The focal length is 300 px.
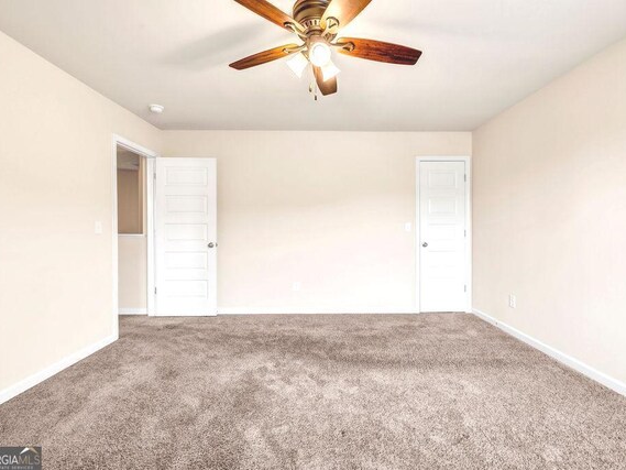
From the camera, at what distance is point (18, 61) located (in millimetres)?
2179

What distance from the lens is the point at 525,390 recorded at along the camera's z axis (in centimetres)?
205

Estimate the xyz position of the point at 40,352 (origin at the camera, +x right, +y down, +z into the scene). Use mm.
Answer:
(-2037, 883, 2334)

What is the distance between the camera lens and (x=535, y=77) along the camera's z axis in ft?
8.21

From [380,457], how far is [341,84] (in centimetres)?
272

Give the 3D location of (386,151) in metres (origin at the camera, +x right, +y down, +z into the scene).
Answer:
(1.00, -1.12, 4.00)

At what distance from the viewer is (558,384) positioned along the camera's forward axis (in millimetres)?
2106

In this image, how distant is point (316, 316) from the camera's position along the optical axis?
3879 millimetres

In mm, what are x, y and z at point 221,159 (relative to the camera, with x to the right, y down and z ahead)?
(-1196, -1003, 4029)

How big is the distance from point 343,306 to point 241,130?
269 centimetres

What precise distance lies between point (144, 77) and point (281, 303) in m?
2.84

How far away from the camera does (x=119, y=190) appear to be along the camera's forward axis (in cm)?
465

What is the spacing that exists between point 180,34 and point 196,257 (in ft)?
8.37

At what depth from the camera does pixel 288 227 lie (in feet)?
13.2

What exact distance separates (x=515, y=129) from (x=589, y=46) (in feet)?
3.44

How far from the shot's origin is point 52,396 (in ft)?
6.94

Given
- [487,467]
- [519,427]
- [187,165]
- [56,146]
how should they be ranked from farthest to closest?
1. [187,165]
2. [56,146]
3. [519,427]
4. [487,467]

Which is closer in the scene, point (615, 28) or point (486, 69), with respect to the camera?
point (615, 28)

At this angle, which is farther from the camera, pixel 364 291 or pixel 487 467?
pixel 364 291

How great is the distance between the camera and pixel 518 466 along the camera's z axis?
1.40 m

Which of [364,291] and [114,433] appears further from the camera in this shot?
[364,291]

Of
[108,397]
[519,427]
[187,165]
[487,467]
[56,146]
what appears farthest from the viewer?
[187,165]

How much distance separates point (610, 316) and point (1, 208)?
4.27 metres
